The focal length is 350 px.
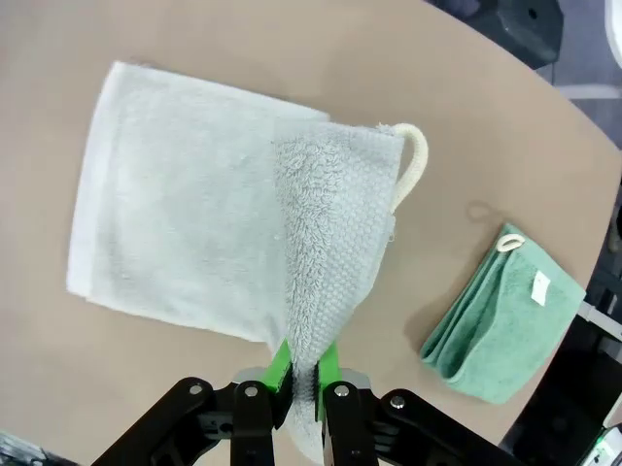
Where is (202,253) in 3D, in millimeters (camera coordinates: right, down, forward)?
(-87, 10, 270)

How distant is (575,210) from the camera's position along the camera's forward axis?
331 millimetres

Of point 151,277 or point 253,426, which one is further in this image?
point 151,277

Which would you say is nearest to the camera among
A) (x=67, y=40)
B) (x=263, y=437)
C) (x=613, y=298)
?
(x=263, y=437)

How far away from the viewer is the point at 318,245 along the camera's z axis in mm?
117

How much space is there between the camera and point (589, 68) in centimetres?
123.3

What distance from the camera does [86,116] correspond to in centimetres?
22.4

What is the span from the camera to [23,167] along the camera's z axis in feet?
0.73

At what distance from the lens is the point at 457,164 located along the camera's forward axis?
28.7cm

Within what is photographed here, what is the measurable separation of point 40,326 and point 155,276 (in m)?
0.15

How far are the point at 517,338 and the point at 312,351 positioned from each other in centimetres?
30.7

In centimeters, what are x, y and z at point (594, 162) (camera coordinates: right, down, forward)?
(34.2, -9.5, 32.1)

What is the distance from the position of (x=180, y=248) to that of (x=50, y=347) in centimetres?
18.5

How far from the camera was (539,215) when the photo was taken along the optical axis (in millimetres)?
320

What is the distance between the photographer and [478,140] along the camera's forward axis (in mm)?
285

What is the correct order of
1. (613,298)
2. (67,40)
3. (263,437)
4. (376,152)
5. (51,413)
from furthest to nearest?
(613,298), (51,413), (67,40), (376,152), (263,437)

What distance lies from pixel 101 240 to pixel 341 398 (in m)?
0.24

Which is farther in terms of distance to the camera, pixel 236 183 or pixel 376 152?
pixel 236 183

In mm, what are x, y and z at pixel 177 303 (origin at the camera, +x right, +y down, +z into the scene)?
(-114, 52, 278)

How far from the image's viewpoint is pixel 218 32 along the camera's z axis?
0.740 feet

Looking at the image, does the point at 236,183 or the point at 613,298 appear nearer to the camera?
the point at 236,183

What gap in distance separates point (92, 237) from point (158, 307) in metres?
0.08

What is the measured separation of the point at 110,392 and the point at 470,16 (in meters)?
1.18
